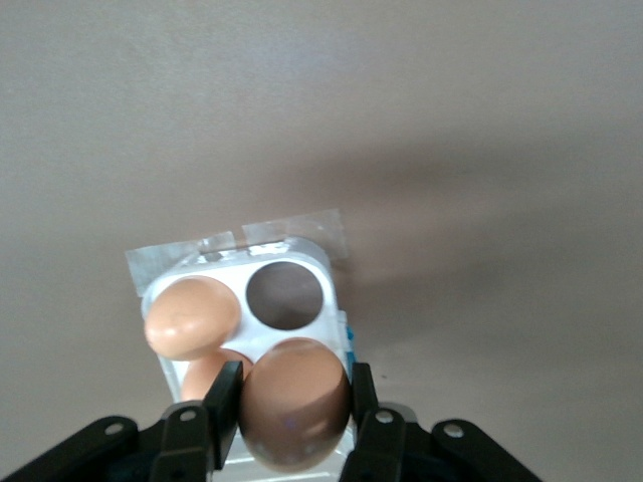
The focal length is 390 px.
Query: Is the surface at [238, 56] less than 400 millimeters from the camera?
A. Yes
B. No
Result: A.
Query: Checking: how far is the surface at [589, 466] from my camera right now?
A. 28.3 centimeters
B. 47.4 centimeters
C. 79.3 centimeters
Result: A.
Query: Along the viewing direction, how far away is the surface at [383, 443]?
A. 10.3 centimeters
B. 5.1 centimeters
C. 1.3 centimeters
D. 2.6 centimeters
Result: A.
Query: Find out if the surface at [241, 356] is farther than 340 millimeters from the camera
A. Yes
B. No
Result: B.
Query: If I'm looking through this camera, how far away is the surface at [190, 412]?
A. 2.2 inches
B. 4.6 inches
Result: B.
